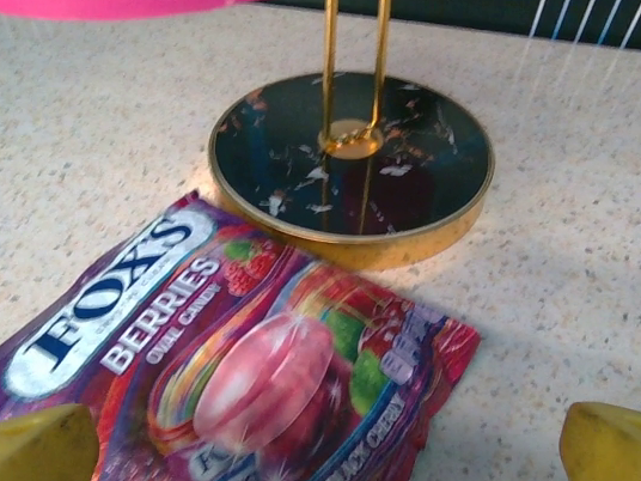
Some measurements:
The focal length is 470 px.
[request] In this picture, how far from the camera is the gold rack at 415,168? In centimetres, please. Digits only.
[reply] 24.2
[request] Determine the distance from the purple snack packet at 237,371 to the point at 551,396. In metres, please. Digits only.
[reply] 0.122
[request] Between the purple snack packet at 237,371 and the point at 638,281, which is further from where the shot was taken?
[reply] point at 638,281
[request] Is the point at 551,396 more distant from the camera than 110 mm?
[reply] yes
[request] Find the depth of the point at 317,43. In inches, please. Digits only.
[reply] 15.1
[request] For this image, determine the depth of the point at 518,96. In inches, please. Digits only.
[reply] 13.0
